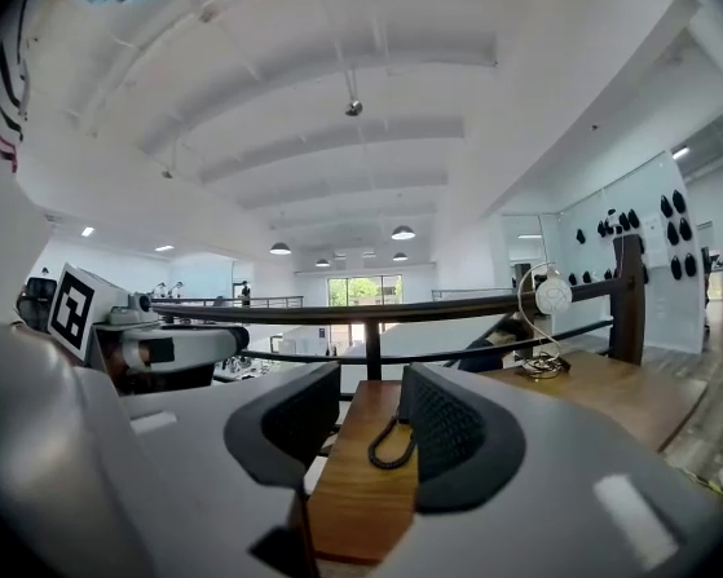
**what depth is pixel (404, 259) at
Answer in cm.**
623.3 cm

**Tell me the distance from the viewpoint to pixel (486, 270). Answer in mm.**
3189 mm

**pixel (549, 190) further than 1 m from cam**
yes

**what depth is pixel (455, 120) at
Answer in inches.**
95.9 in

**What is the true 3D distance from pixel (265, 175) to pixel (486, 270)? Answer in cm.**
501.6 cm

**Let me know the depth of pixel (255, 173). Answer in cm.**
362.6 cm

